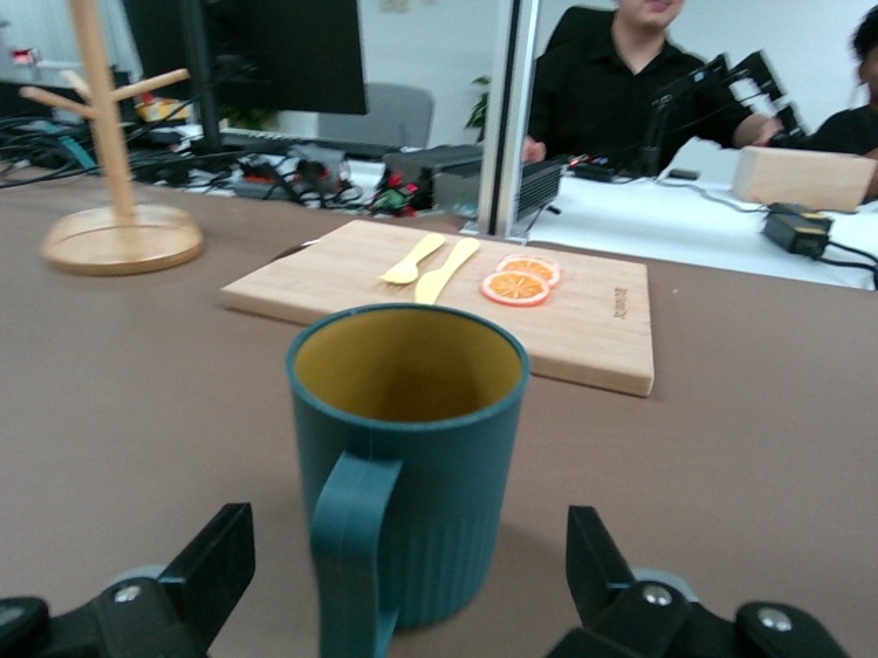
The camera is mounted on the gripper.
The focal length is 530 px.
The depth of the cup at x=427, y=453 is 6.0 inches.
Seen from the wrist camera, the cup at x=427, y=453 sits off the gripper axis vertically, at 1.2 inches up.
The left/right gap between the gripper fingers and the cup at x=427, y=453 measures 0.2 inches to the right.
